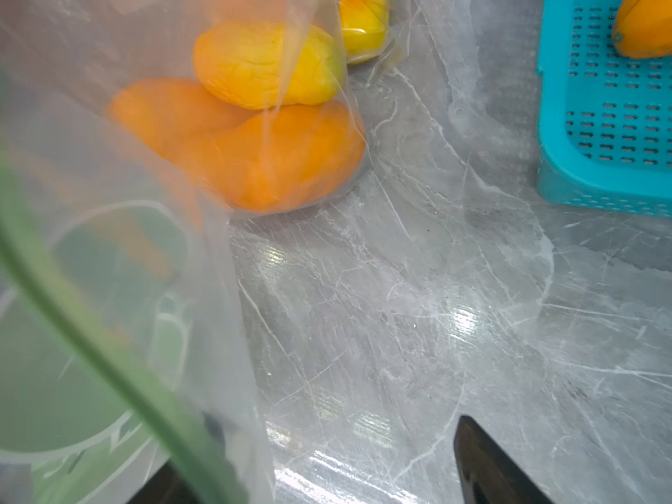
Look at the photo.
measured fingertip distance to the teal basket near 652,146 = 32 cm.
left or right from the jaws to the wrinkled orange mango near 280,162 = Left.
fingertip plane to the wrinkled orange mango near 280,162 = 17 cm.
